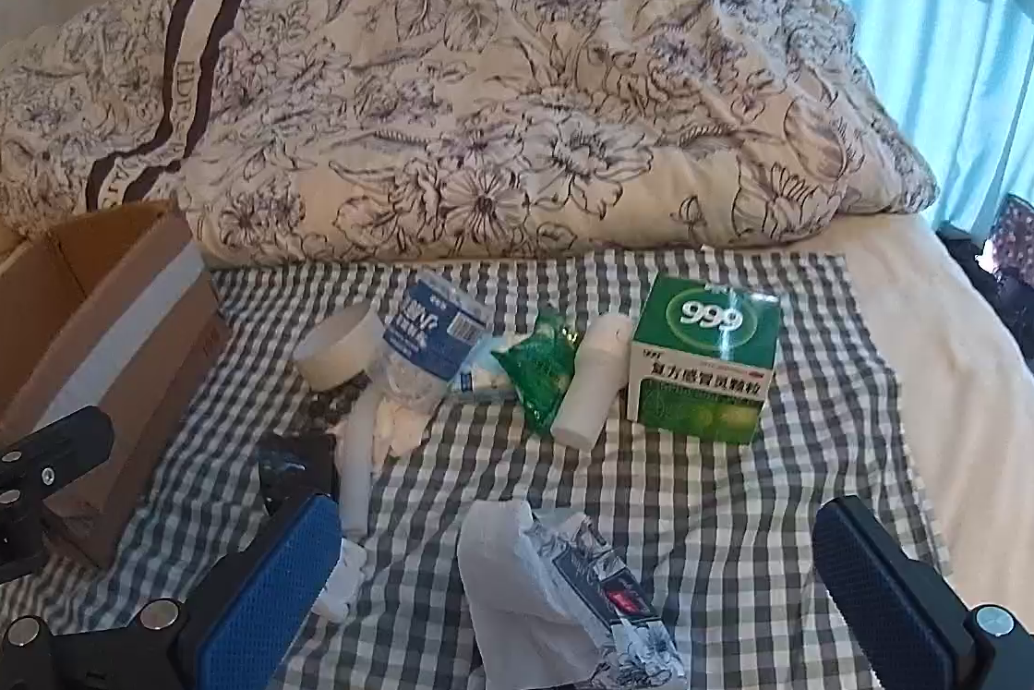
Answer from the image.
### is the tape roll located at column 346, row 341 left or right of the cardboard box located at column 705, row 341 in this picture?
left

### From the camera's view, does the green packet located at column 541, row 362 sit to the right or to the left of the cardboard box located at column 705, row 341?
left

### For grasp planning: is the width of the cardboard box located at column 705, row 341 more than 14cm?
no

